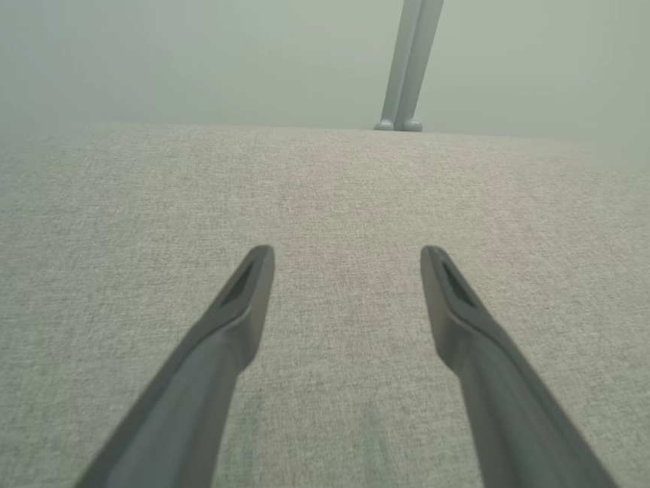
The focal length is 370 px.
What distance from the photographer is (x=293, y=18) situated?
52.8 centimetres

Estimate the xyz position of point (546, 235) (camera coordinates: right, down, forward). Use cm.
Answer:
(14.2, -0.5, 23.0)

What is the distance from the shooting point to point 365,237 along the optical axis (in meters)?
0.212

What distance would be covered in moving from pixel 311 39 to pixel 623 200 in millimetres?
464

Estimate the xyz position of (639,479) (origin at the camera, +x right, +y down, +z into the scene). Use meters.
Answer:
(0.118, 0.089, 0.129)

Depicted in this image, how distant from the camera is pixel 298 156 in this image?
0.908ft

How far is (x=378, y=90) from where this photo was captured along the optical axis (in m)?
0.629

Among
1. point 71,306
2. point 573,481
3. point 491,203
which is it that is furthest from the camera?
point 491,203

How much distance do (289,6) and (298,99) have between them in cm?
13.8

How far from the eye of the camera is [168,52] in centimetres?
52.9

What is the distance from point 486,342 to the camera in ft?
0.266

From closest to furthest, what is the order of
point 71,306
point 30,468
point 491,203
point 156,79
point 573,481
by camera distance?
point 573,481
point 30,468
point 71,306
point 491,203
point 156,79

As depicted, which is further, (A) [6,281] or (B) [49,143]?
(B) [49,143]

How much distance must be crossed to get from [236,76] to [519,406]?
60.6 cm

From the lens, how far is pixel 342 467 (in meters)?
0.126

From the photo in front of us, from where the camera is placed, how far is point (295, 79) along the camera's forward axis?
59.0 centimetres

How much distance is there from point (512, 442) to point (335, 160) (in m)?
0.236

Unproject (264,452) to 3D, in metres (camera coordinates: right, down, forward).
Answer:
(-0.020, 0.072, 0.128)

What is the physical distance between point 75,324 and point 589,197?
0.337 meters

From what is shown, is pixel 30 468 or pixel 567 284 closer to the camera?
pixel 30 468

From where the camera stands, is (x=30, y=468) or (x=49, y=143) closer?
(x=30, y=468)

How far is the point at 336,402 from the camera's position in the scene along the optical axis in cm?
14.2

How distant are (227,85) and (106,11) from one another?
17.8 cm
